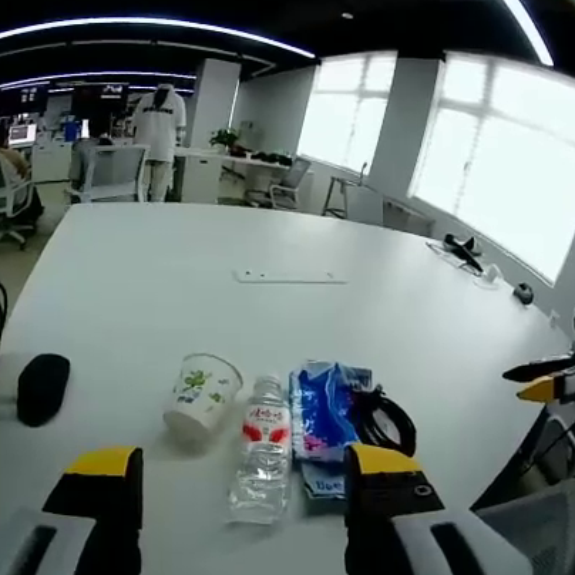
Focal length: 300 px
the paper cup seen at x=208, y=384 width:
0.059m
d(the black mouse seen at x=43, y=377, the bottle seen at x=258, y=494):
0.276m
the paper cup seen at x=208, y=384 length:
0.096m
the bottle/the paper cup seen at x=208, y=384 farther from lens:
The paper cup
